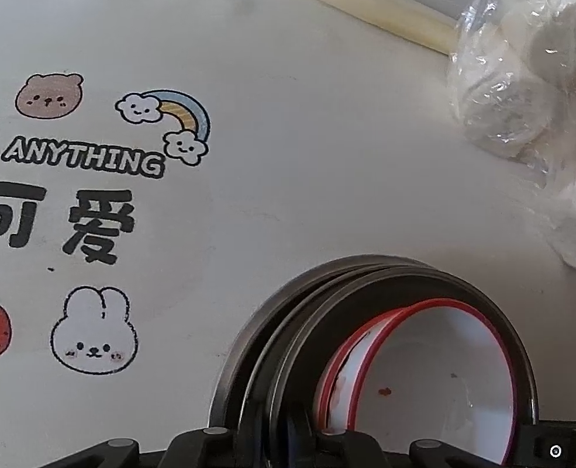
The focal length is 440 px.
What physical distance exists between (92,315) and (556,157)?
0.985ft

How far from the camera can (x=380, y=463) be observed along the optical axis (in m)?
0.081

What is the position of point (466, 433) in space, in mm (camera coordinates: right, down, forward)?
(77, 81, 160)

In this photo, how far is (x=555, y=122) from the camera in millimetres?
251

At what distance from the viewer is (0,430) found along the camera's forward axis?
15.2cm

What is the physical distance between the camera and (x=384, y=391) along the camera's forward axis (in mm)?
161

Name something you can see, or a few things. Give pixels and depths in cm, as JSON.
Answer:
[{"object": "white table", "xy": [273, 140], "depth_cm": 24.3}]

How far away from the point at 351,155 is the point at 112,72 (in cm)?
14.8

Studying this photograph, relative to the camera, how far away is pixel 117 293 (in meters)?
0.191

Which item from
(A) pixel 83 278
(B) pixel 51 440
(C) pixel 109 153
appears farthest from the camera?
(C) pixel 109 153

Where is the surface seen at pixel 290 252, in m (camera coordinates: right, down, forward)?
(0.001, 0.010, 0.224)

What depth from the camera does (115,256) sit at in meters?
0.196

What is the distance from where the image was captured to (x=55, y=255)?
187 mm

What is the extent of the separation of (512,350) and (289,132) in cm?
16.4

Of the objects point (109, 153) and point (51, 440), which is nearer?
point (51, 440)

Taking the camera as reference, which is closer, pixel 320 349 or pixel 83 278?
pixel 320 349

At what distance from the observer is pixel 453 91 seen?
28.3 centimetres

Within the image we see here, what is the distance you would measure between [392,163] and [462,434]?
16.4 centimetres
